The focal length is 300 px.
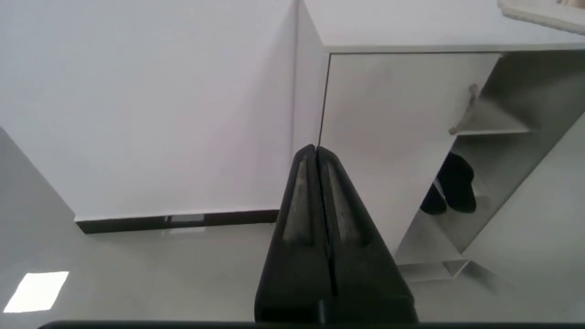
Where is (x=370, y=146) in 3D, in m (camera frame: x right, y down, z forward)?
(0.150, -0.043, 0.558)

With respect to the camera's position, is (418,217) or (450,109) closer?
(450,109)

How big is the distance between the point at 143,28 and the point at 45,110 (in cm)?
32.6

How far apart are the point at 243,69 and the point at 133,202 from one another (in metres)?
0.581

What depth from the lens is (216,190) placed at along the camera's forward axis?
3.122 feet

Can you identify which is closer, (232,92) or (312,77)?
(312,77)

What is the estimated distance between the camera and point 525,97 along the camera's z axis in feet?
2.347

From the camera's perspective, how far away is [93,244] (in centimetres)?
98.6

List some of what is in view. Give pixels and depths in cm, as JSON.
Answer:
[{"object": "black slippers", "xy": [454, 183], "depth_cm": 79.0}]

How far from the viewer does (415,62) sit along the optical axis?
438mm

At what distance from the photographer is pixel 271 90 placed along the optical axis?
71.8 cm

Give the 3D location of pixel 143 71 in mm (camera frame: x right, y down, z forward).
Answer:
(-322, -213, 641)

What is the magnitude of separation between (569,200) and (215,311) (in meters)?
0.968

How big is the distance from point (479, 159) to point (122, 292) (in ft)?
3.738

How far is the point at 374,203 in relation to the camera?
0.696 meters

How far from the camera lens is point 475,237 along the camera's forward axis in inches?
34.05

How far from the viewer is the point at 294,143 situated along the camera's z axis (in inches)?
30.06

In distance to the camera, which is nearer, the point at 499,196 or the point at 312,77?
the point at 312,77
